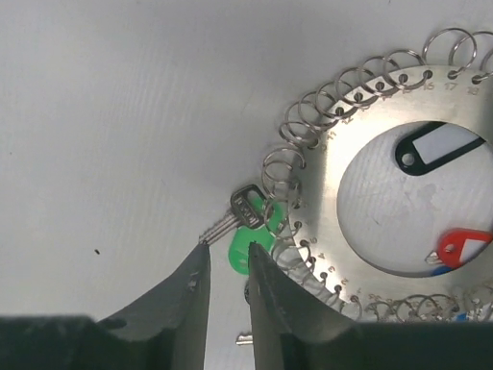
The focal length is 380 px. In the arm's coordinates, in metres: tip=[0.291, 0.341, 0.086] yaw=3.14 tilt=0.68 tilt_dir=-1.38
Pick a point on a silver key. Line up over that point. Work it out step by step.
Silver key: pixel (242, 213)
Going straight down, the gripper lands at: (248, 210)
Offset right in the image ≈ -0.004 m
Offset up in the image ≈ -0.002 m
Image right, in the arm's axes = (cos(yaw), sin(yaw)) = (cos(3.14), sin(3.14)) = (-1.000, 0.002)
Image up, in the arm's axes = (-sin(yaw), cos(yaw)) = (-0.002, -1.000)
Move = offset right · image right + offset up · image up = -0.004 · (-1.000, 0.002) + (-0.002) · (-0.002, -1.000) = (0.004, 0.002) m
Target = tip + move = (0.291, 0.341) + (0.004, 0.002) = (0.295, 0.343) m
Distance to move = √(0.004² + 0.002²) = 0.004 m
Lined up already (within 0.02 m)? 0.004 < 0.02, so yes
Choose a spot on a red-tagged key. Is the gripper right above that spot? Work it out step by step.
Red-tagged key: pixel (459, 245)
Going straight down, the gripper lands at: (248, 210)
Offset right in the image ≈ 0.117 m
Offset up in the image ≈ -0.017 m
Image right, in the arm's axes = (cos(yaw), sin(yaw)) = (cos(3.14), sin(3.14)) = (-1.000, 0.002)
Image up, in the arm's axes = (-sin(yaw), cos(yaw)) = (-0.002, -1.000)
Move = offset right · image right + offset up · image up = 0.117 · (-1.000, 0.002) + (-0.017) · (-0.002, -1.000) = (-0.117, 0.017) m
Target = tip + move = (0.291, 0.341) + (-0.117, 0.017) = (0.174, 0.358) m
Distance to move = √((-0.117)² + 0.017²) = 0.118 m
Lined up (within 0.02 m)? 0.118 ≥ 0.02, so no
